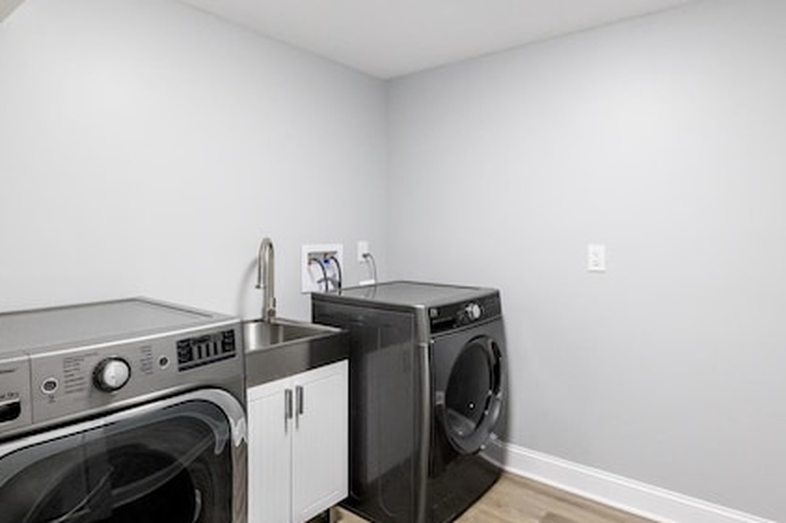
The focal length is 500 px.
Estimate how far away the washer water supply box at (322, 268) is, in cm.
276.0
